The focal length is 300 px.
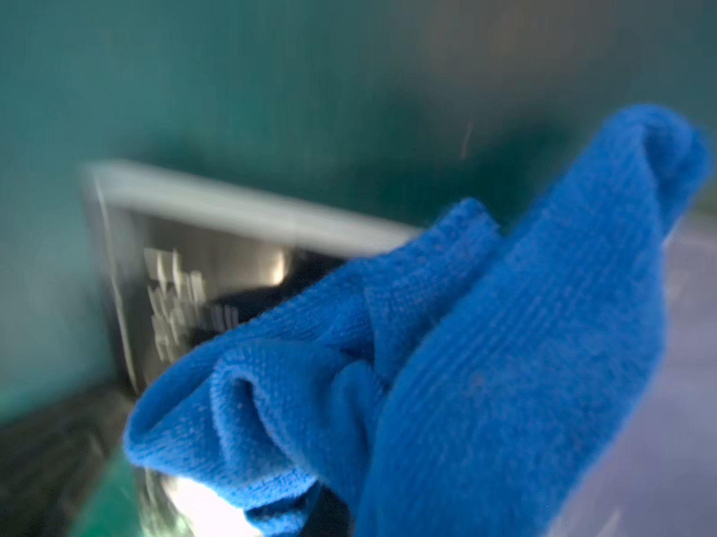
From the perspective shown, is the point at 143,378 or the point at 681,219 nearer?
the point at 681,219

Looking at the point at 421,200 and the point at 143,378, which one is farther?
the point at 143,378

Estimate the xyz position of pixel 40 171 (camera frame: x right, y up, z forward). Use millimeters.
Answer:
(-99, 28, 97)

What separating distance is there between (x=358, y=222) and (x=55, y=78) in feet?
0.304

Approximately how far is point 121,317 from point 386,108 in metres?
0.109

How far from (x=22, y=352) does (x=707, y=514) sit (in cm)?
25.9

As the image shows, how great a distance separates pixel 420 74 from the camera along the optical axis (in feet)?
0.244

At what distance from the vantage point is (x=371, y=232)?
0.087 meters

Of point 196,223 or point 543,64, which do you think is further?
point 196,223

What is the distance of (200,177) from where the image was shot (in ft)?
0.293

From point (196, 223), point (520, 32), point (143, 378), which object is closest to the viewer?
point (520, 32)

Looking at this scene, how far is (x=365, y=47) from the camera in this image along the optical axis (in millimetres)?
74

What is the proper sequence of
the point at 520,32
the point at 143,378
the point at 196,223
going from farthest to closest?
1. the point at 143,378
2. the point at 196,223
3. the point at 520,32

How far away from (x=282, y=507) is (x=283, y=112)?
0.362ft

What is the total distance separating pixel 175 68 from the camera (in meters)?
0.081

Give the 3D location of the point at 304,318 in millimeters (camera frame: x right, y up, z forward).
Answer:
(-14, -12, 81)

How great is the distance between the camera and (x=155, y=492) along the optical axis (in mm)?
133

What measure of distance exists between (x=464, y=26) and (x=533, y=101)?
0.024 metres

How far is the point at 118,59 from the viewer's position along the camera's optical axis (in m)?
0.083

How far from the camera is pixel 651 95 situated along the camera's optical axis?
69 millimetres

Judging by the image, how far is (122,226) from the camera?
0.316ft

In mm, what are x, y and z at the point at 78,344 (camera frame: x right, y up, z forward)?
(-106, -27, 119)

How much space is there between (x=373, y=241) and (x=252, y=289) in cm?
4.0
